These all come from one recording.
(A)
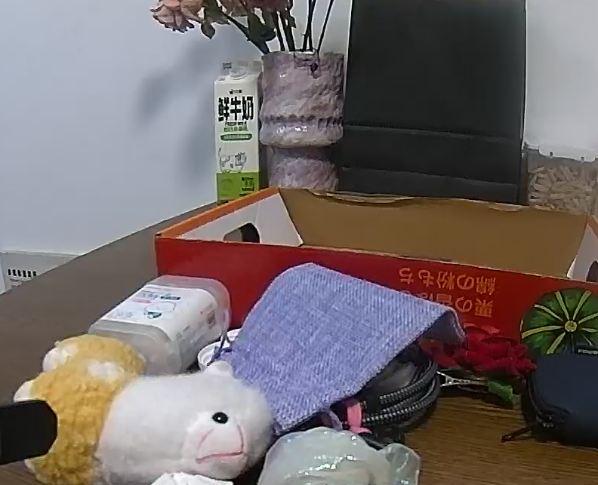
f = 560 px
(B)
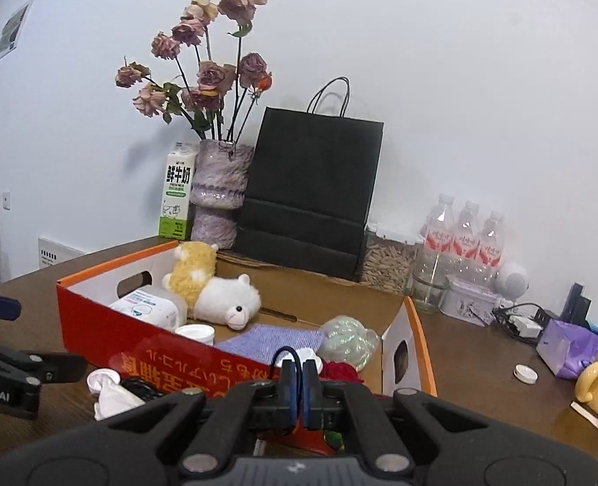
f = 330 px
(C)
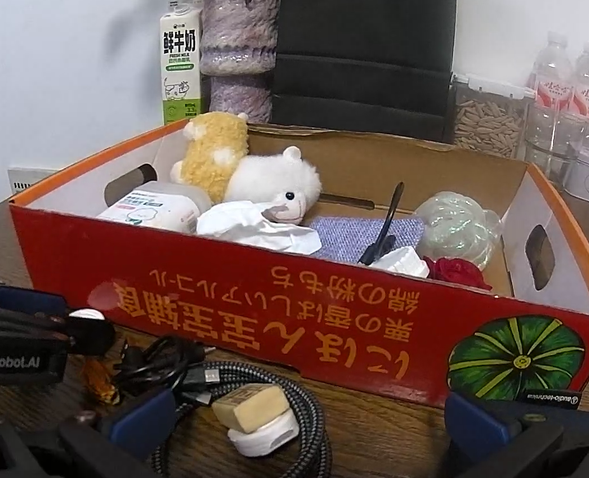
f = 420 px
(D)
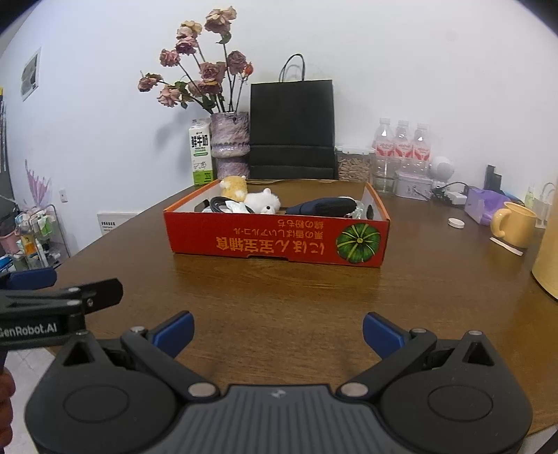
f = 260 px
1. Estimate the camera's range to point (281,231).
roughly 34.3 centimeters
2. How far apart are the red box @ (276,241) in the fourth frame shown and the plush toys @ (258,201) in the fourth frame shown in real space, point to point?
roughly 16.4 centimeters
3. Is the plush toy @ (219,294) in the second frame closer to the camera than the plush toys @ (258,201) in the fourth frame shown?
yes
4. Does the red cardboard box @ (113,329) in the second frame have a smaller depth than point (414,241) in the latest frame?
yes
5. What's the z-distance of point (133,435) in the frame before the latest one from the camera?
roughly 9.2 centimeters
